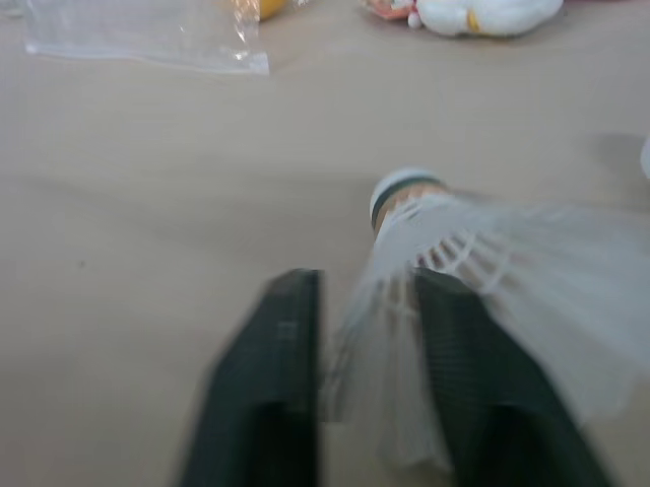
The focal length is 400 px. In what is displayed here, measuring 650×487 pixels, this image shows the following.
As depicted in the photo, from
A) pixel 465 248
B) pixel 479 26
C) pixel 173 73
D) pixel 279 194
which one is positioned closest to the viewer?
pixel 465 248

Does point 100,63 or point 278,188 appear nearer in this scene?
point 278,188

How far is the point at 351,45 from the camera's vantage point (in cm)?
25.8

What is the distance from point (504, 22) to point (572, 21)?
0.155ft

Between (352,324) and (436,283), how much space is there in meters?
0.027

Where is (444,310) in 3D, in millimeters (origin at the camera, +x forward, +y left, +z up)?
(76, -23, -13)

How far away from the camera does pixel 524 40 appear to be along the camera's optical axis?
218mm

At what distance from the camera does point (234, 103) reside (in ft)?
0.763

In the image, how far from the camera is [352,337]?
100 mm

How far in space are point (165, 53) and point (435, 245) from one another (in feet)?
0.906

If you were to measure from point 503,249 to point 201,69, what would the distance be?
24.5cm

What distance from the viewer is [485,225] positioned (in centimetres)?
12.3

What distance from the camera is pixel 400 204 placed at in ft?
0.424

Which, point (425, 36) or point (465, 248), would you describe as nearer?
point (465, 248)

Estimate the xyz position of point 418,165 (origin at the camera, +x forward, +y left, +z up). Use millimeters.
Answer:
(157, -37, 31)

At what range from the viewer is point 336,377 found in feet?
0.298

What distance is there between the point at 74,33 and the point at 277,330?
0.401 m

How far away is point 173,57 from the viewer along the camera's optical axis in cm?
29.3

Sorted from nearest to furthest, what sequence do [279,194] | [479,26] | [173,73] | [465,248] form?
[465,248], [279,194], [479,26], [173,73]

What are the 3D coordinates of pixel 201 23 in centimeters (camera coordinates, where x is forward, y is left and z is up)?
(28.0, 8.8, 15.6)

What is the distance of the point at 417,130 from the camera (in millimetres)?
175

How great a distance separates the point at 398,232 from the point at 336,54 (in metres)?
0.177

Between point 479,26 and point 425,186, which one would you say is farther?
point 479,26
